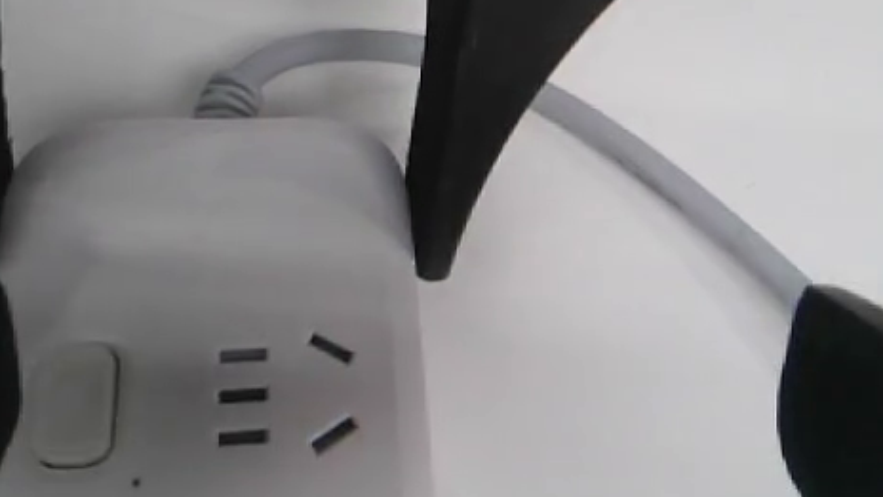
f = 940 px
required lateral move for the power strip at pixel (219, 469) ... left
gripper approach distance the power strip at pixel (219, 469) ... 1.9cm
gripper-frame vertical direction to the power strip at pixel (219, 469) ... down
